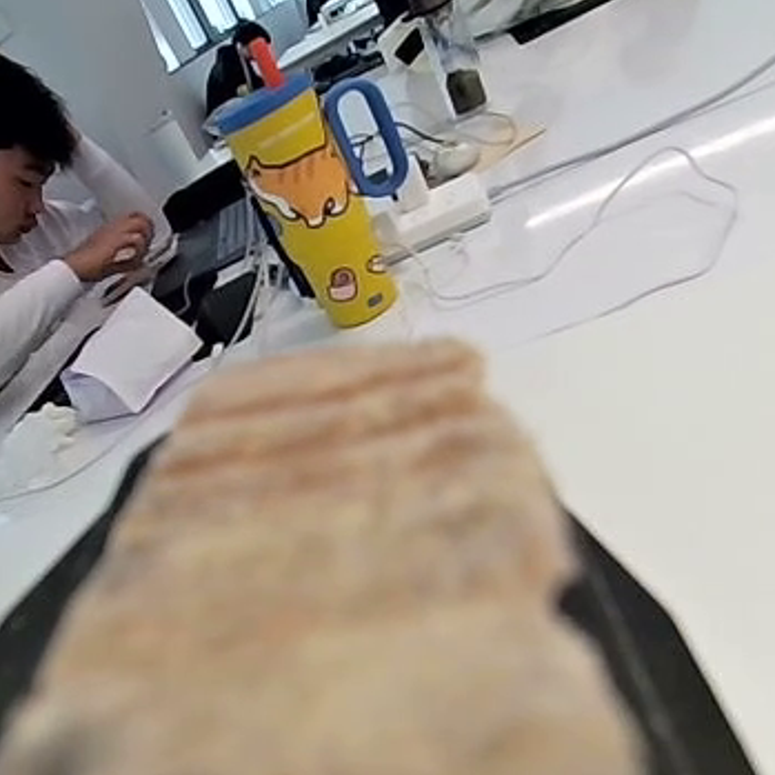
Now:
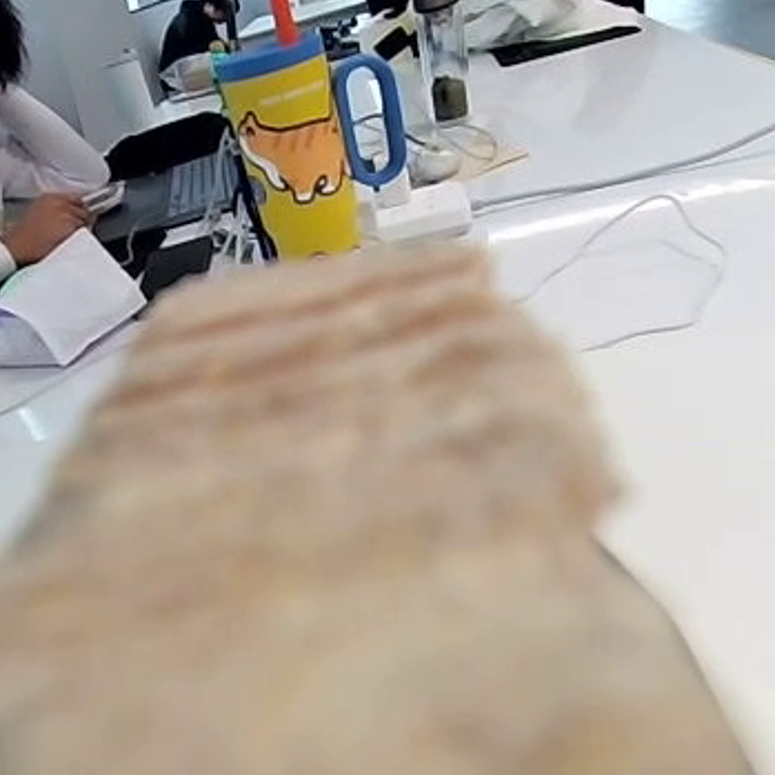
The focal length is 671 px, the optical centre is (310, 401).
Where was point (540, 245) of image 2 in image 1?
[558, 219]
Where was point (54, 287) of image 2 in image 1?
[120, 345]
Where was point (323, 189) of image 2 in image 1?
[332, 211]
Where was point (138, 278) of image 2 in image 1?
[193, 324]
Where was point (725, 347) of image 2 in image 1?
[736, 288]
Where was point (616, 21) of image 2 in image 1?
out of view
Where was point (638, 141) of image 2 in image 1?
[654, 93]
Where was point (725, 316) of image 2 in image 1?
[737, 257]
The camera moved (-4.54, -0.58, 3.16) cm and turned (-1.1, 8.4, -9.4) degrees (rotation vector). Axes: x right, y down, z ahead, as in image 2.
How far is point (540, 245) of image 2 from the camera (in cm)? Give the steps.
Same point in image 1: (558, 219)
Lens distortion: small
Corrected for the turn = (558, 219) rotated by (1.1, -8.4, 9.4) degrees = (478, 247)
Parallax in x = 478 - 540 = -62 px
Pixels from centre = 478 - 310 = 168 px
Depth = (focal length * move right - pixels from centre * move ahead) / parallax = (671 * (-4.54) - 168 * 3.16) / (-62) = (-3046.34 - 530.88) / (-62) = -3577.22 / (-62) = 57.7 cm
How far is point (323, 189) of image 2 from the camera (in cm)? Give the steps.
Same point in image 1: (332, 211)
Lens distortion: small
Corrected for the turn = (332, 211) rotated by (1.1, -8.4, 9.4) degrees = (266, 195)
Parallax in x = 266 - 323 = -57 px
Pixels from centre = 266 - 310 = -44 px
Depth = (focal length * move right - pixels from centre * move ahead) / parallax = (671 * (-4.54) - (-44) * 3.16) / (-57) = (-3046.34 - (-139.04)) / (-57) = -2907.3 / (-57) = 51.0 cm
